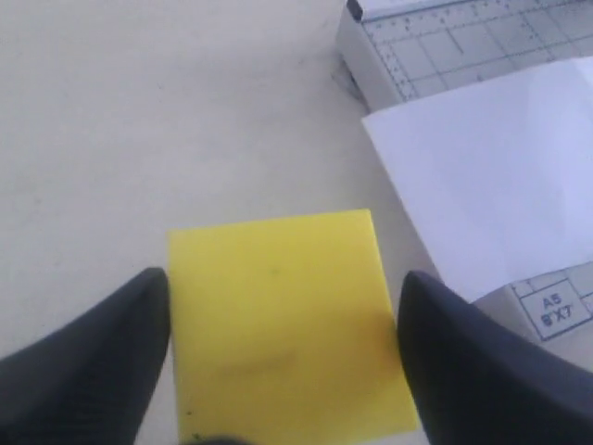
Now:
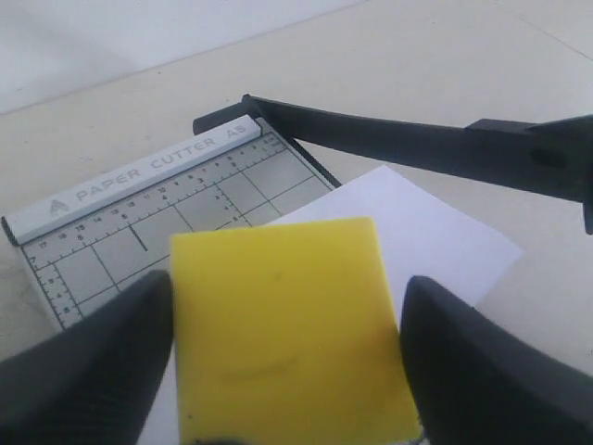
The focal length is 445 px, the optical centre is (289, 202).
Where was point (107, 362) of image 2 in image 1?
on the gripper
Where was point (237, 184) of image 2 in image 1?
[540, 19]
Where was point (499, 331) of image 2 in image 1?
on the gripper
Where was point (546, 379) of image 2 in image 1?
on the gripper
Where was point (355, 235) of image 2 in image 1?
moved
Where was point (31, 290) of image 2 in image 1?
[339, 72]
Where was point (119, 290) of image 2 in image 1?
[442, 78]
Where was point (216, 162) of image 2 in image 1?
out of view
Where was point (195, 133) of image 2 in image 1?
out of view
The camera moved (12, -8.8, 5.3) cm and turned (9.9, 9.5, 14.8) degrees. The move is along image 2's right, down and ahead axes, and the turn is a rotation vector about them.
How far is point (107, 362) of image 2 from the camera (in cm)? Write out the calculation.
Match in image 1: it moves with the camera, so can't triangulate
Depth ≈ 8.0 cm
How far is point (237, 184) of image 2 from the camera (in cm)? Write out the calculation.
Match in image 1: (540, 19)
Lens distortion: small
Without the rotation = (540, 19) rotated by (-9.9, -9.5, -14.8) degrees = (402, 71)
Parallax in x = 402 − 237 = 165 px
Pixels from centre = 402 − 289 = 113 px
Depth = (focal length × move right − pixels from centre × move ahead) ÷ parallax = (445 × 12 − 113 × 5.3) ÷ 165 = (5340 − 598.9) ÷ 165 = 4741.1 ÷ 165 = 28.7 cm
